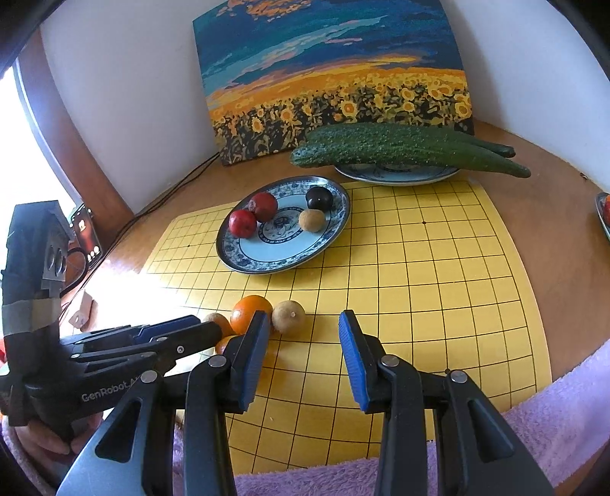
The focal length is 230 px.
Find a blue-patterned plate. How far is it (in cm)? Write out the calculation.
Pixel: (278, 245)
Edges: (219, 256), (346, 193)
Size in pixels = √((346 - 219)² + (256 - 193)²) = 142 px
Actual size ≈ 14.6 cm
Distance = focal length × actual size / size in pixels = 230 × 14.6 / 142 = 23.6 cm
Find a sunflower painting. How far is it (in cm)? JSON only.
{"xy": [286, 68], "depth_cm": 31.4}
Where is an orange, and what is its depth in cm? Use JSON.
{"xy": [244, 309], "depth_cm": 16.0}
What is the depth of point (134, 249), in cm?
36.1
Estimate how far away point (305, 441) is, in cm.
11.3
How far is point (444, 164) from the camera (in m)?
0.197
